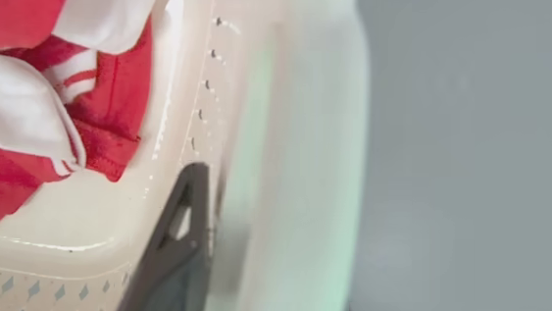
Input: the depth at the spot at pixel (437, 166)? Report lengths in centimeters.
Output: 27.7 cm
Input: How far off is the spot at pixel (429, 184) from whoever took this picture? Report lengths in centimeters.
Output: 27.9 cm
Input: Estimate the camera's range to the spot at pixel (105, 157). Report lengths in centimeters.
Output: 19.1 cm
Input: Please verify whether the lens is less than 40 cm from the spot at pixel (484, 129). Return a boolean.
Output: true
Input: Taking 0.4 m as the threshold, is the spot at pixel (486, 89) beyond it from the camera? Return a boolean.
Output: false
